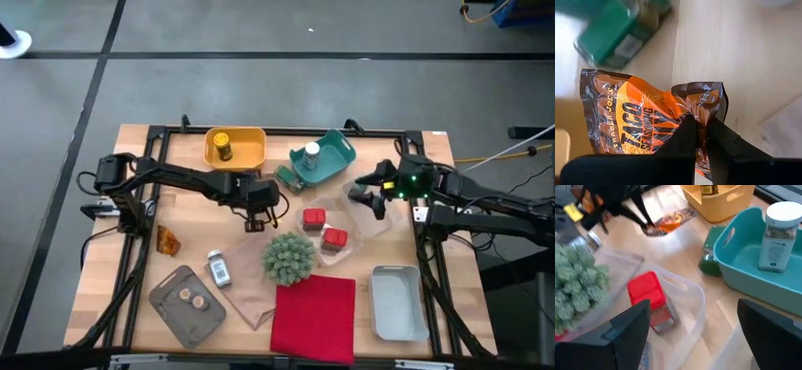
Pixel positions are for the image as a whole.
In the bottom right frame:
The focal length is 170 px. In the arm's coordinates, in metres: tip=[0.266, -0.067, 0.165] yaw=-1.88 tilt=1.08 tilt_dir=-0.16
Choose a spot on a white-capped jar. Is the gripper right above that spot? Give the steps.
White-capped jar: pixel (778, 236)
Spot straight below the gripper: (717, 364)
Gap right in the image ≈ 0.116 m
Gap up in the image ≈ 0.143 m
Image right, in the arm's axes = (cos(yaw), sin(yaw)) = (cos(-1.88), sin(-1.88)) = (-0.304, -0.953)
Image up, in the arm's axes = (-sin(yaw), cos(yaw)) = (0.953, -0.304)
Move = gap right · image right + gap up · image up = 0.116 · (-0.304, -0.953) + 0.143 · (0.953, -0.304) = (0.101, -0.154) m
Target = tip + move = (0.266, -0.067) + (0.101, -0.154) = (0.367, -0.221) m
Length of the move = √(0.101² + (-0.154)²) = 0.184 m
Lined up (within 0.02 m)? 0.184 ≥ 0.02, so no
